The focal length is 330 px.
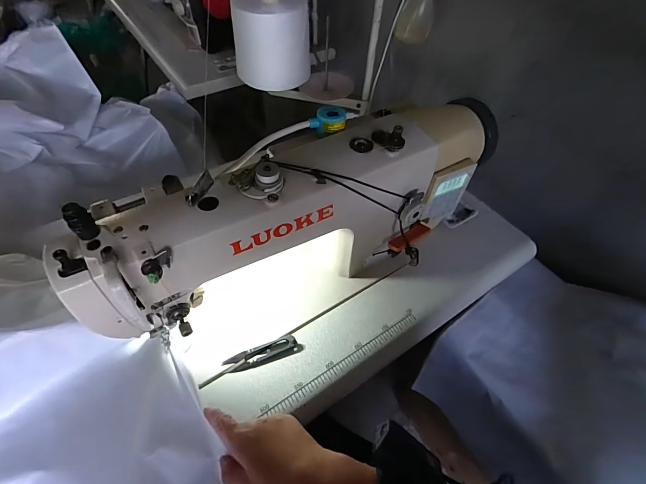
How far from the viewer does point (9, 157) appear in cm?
79.0

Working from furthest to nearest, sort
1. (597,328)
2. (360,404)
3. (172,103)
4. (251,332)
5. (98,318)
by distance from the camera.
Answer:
(172,103), (360,404), (597,328), (251,332), (98,318)

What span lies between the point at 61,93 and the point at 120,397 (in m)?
1.180

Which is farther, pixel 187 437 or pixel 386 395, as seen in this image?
pixel 386 395

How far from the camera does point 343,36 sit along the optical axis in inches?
43.05

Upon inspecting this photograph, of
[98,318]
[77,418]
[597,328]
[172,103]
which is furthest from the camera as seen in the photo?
[172,103]

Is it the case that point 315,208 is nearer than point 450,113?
Yes

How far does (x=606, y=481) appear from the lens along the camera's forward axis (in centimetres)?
52.1

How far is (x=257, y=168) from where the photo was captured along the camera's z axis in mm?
352

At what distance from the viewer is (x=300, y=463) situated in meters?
0.315

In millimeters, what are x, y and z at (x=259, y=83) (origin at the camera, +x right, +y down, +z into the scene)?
(-148, -370, 767)

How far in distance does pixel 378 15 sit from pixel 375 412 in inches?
41.88

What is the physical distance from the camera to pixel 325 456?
1.065ft

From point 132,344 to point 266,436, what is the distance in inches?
9.79

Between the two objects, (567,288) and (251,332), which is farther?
(567,288)

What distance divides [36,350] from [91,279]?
191 millimetres

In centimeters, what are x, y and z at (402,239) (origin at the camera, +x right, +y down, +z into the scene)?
(12.3, -0.4, 50.5)

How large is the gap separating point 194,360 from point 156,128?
0.813 meters

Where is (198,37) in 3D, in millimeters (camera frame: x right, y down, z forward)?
(-416, -684, 1098)

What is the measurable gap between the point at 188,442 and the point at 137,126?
1157 millimetres

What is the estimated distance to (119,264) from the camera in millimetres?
295

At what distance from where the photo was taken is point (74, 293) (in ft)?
0.954

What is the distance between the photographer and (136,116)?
121.4 cm
